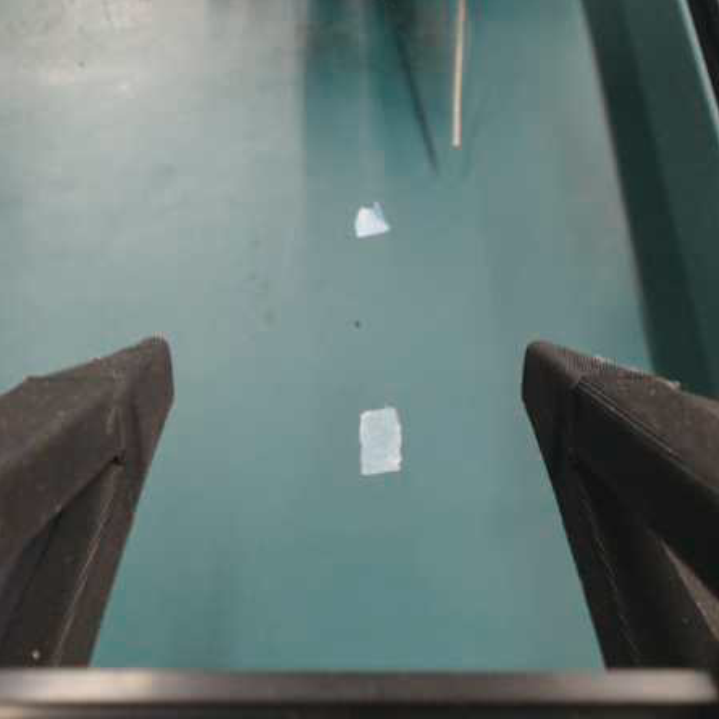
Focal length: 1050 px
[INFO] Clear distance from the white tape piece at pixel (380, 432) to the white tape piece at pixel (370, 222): 5.8cm
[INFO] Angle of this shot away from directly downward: 34 degrees
